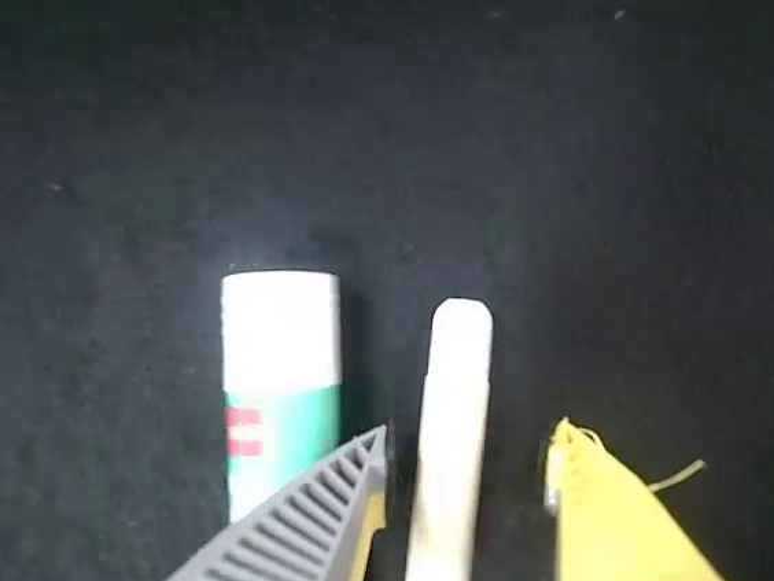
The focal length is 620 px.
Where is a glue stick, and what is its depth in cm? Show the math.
Position in the image: (280, 385)
Opposite edges: (225, 396), (339, 394)
Span in pixels = √((339 − 225)² + (396 − 394)²) = 114 px
Actual span ≈ 2.1 cm
Depth = focal length × actual span / span in pixels = 620 × 2.1 / 114 = 11.4 cm
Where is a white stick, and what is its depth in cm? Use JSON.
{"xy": [450, 453], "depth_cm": 12.2}
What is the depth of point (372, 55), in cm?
12.3
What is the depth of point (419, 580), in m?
0.124
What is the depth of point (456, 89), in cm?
12.3
